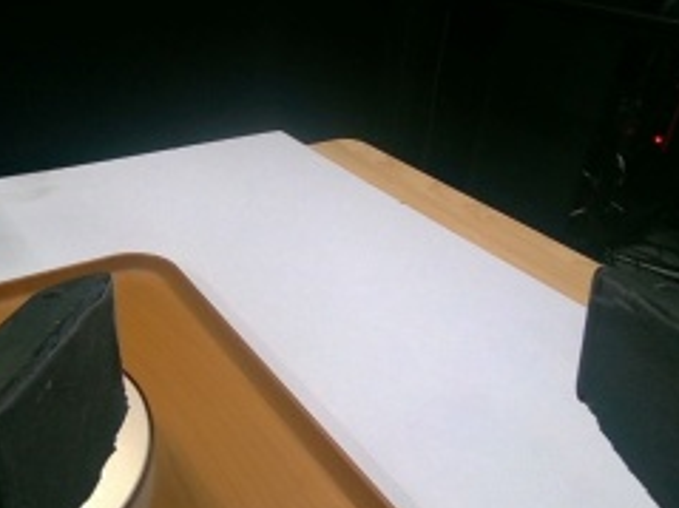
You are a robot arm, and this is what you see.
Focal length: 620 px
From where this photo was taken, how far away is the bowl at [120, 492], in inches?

~7.4 inches

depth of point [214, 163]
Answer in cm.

~59.4 centimetres

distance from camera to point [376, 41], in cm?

~131.5 centimetres

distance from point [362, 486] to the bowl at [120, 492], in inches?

~4.5 inches

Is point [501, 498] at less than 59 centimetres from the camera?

yep

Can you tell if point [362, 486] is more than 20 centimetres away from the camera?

yep

